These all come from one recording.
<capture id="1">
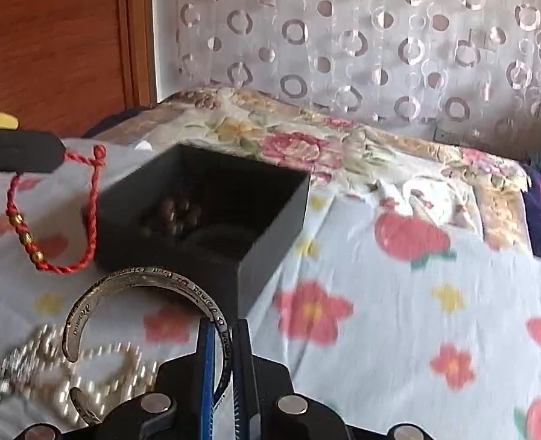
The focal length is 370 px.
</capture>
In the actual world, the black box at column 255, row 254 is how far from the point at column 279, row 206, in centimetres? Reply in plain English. Around 9.4 centimeters, point to point.
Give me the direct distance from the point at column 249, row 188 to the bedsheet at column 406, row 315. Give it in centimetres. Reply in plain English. Roughly 16.3 centimeters.
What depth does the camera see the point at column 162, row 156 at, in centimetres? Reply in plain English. It's 30.9 centimeters away.
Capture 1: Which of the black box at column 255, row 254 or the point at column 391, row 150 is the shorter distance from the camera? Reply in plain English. The nearer one is the black box at column 255, row 254.
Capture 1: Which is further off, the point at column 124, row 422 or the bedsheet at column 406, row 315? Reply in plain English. The bedsheet at column 406, row 315, by depth.
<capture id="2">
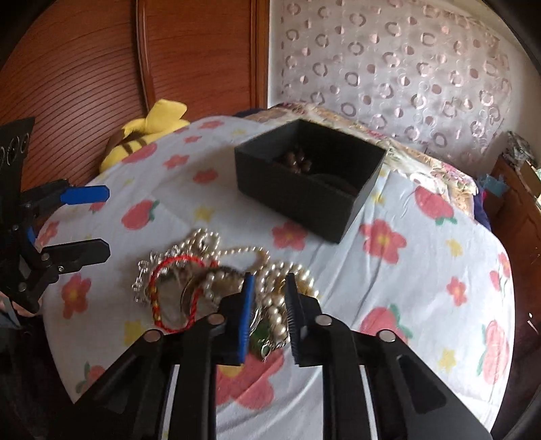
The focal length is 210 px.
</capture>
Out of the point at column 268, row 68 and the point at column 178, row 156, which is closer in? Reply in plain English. Going with the point at column 178, row 156.
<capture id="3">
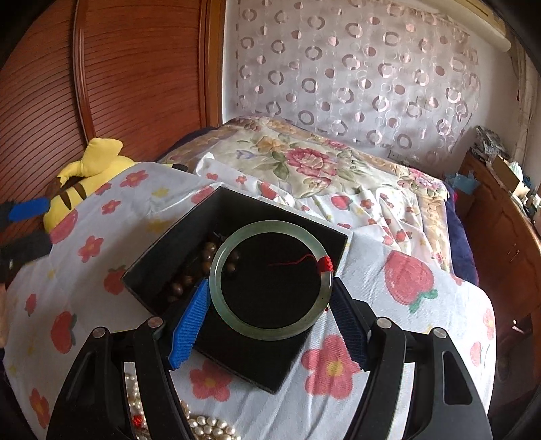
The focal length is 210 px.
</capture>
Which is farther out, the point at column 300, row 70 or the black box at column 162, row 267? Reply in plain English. I think the point at column 300, row 70.
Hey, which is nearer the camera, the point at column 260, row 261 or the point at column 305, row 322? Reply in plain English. The point at column 305, row 322 is closest.
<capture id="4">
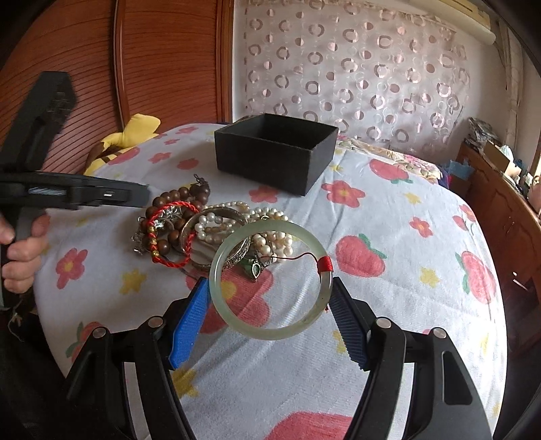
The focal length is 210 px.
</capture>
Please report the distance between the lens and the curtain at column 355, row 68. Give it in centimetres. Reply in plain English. About 136.0 centimeters.
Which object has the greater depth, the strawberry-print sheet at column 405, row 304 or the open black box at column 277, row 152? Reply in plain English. The open black box is more distant.
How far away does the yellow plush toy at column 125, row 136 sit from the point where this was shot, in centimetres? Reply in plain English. I'd say 54.5 centimeters.
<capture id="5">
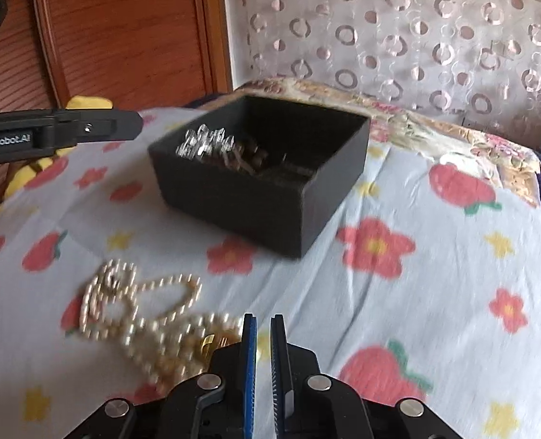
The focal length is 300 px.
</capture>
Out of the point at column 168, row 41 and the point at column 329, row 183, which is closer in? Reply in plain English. The point at column 329, row 183 is nearer the lens.
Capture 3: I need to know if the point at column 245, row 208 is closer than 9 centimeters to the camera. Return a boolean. False
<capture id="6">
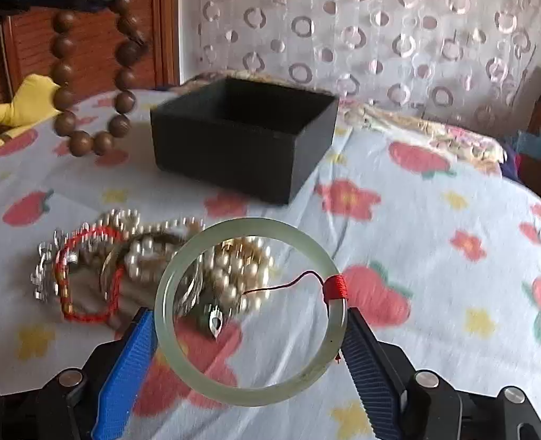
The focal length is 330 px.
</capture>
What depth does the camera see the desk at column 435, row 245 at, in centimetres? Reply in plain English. Maybe 22.4 centimeters.
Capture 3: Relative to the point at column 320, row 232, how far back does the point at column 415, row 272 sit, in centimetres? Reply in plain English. About 3.8 centimeters further away.
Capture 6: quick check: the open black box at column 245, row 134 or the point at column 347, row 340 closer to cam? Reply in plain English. The point at column 347, row 340 is the nearer one.
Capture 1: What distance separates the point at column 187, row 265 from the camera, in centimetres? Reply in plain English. I'd estimate 21.5 centimeters.
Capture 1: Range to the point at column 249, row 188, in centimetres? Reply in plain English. About 31.4 centimeters from the camera.
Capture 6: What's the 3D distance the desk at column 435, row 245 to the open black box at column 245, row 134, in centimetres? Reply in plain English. About 16.2 centimeters apart.
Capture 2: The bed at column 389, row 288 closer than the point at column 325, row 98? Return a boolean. True
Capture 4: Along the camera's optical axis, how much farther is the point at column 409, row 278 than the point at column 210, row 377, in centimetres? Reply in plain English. My estimate is 5.4 centimeters.
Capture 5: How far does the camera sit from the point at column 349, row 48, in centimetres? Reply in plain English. It's about 170.0 centimeters away.
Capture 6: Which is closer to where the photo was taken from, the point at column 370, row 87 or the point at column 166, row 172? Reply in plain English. The point at column 166, row 172 is the nearer one.
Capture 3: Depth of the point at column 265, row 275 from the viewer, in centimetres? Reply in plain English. Somewhere near 18.5 centimeters.
